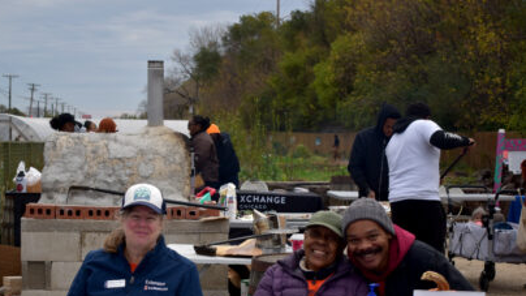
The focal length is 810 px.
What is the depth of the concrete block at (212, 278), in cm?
635.9
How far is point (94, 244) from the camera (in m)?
6.293
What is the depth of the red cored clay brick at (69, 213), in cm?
630.1
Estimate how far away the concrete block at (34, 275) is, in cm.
632.2
